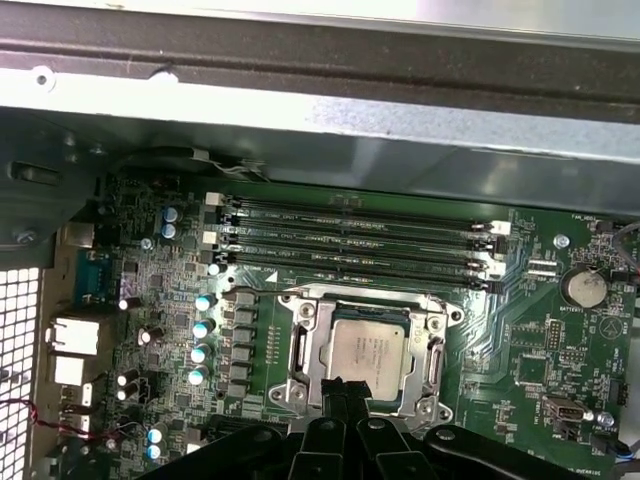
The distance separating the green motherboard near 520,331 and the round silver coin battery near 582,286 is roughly 1.6 in.
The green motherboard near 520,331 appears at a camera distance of 8.5 in.
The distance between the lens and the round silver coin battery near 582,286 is 8.2 in.
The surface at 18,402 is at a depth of 7.2 in.
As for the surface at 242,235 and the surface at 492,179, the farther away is the surface at 242,235.
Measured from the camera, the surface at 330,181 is 8.0 in away.
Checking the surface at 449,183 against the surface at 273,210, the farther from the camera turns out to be the surface at 273,210.
